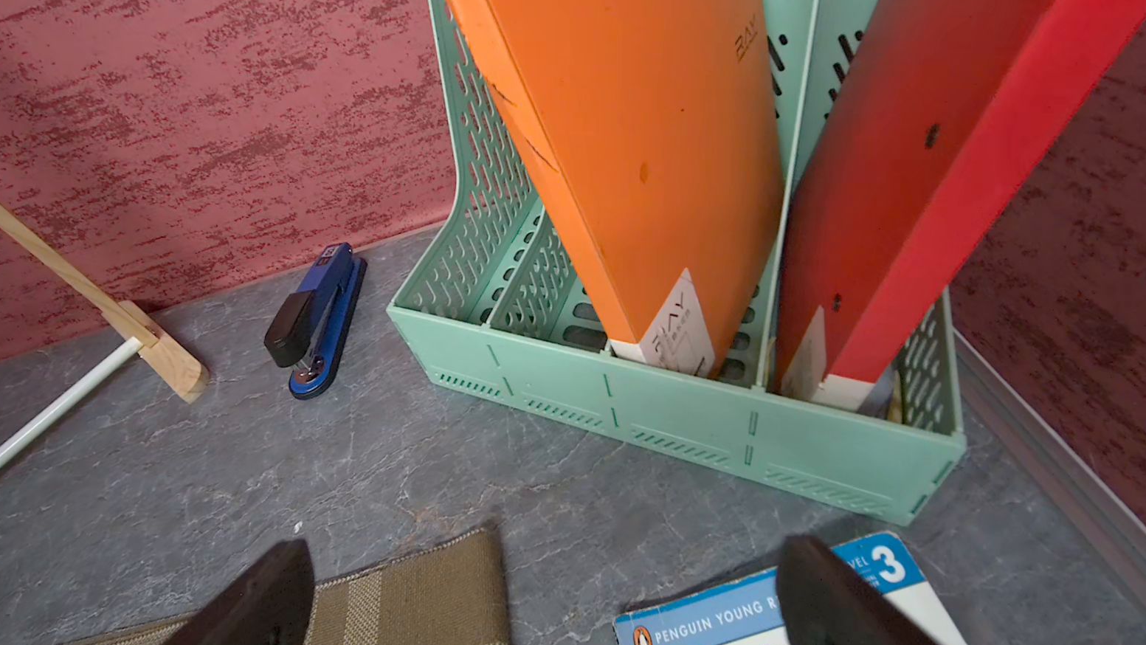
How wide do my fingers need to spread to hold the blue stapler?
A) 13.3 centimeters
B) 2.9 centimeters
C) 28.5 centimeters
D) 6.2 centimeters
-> D
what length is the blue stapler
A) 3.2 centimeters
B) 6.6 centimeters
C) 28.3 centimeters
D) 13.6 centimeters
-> D
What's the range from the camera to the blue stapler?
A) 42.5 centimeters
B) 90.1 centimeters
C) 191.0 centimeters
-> A
